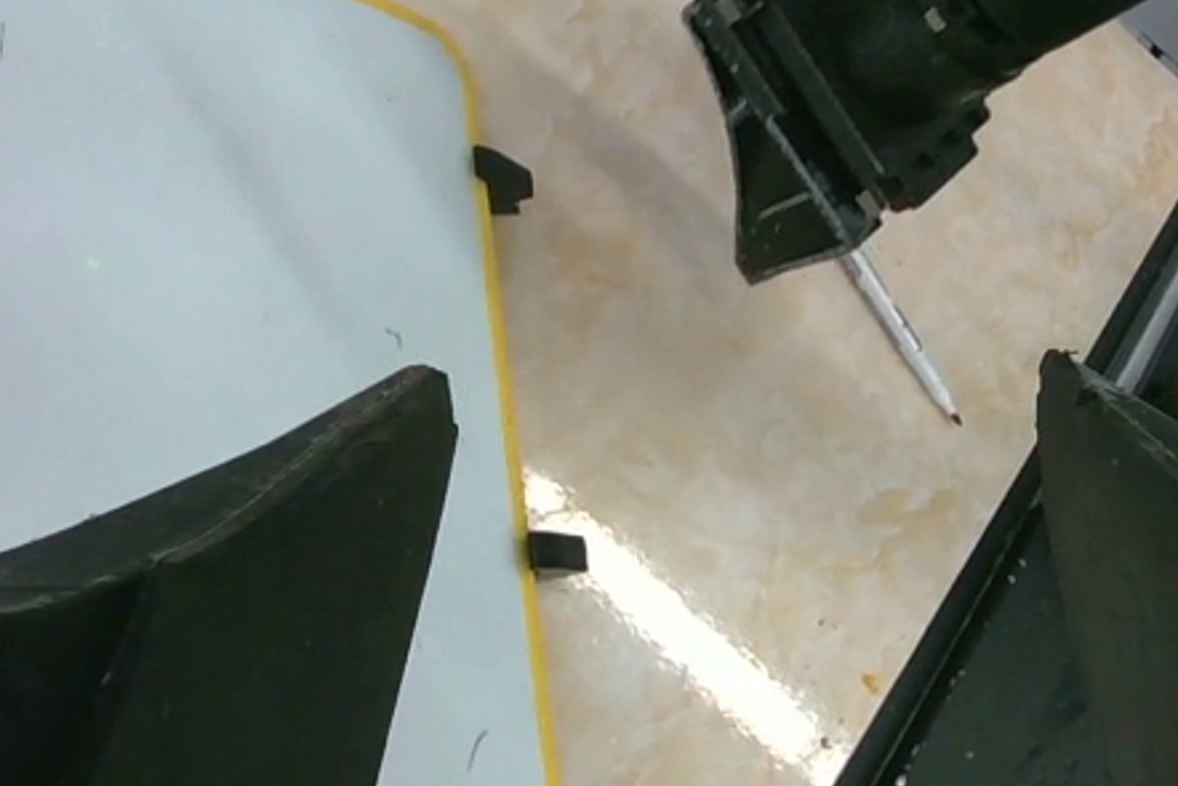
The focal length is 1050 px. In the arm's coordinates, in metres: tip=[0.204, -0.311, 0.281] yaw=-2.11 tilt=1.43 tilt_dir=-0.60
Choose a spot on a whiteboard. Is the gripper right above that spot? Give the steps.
Whiteboard: at (174, 211)
Spot straight below the gripper: (486, 658)
Gap right in the image ~ -0.113 m
Gap up in the image ~ 0.101 m
Image right, in the arm's axes = (cos(yaw), sin(yaw)) = (cos(-2.11), sin(-2.11)) = (-0.513, -0.858)
Image up, in the arm's axes = (-sin(yaw), cos(yaw)) = (0.858, -0.513)
Move = gap right * image right + gap up * image up = -0.113 * (-0.513, -0.858) + 0.101 * (0.858, -0.513) = (0.145, 0.045) m
Target = tip + move = (0.204, -0.311) + (0.145, 0.045) = (0.349, -0.266) m
Distance to move = sqrt(0.145**2 + 0.045**2) = 0.152 m
Lined up (within 0.02 m)? 0.152 >= 0.02, so no
